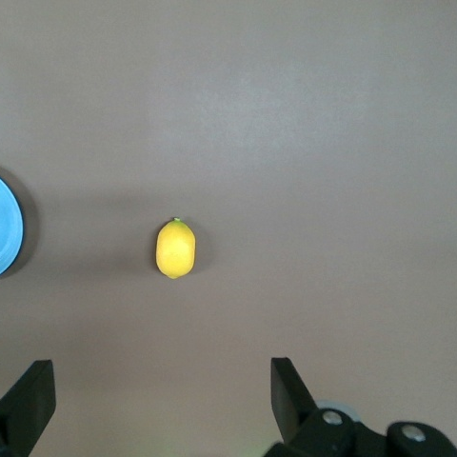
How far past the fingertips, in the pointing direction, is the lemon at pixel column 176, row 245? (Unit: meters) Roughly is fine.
0.38 m
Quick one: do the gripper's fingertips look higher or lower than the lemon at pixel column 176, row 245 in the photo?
lower
